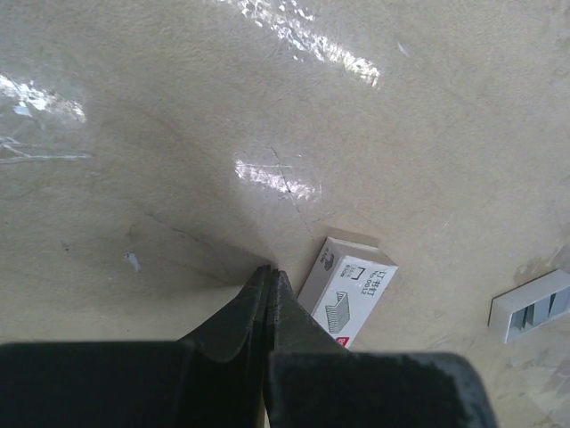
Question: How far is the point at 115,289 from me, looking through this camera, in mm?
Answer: Approximately 131 mm

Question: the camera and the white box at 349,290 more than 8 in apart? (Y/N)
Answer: N

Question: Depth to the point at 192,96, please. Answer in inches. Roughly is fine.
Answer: Approximately 4 in

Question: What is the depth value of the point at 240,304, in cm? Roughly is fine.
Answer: Approximately 10 cm

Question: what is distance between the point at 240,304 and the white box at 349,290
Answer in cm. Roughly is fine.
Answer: Approximately 6 cm

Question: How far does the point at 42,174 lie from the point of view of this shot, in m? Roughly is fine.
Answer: Approximately 0.10 m

